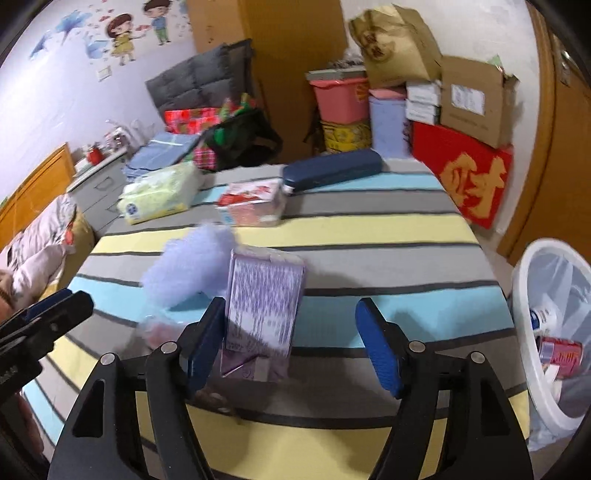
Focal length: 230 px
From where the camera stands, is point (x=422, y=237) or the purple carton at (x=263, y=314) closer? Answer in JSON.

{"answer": "purple carton at (x=263, y=314)"}

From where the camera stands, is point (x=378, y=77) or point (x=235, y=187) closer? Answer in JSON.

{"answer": "point (x=235, y=187)"}

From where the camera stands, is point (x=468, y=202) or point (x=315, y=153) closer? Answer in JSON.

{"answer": "point (x=468, y=202)"}

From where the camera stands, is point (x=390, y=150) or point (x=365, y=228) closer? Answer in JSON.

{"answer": "point (x=365, y=228)"}

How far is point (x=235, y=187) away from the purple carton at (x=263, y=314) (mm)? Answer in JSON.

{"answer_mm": 202}

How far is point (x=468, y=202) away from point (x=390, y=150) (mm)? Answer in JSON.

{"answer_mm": 373}

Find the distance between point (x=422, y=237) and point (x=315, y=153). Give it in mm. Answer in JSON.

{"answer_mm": 963}

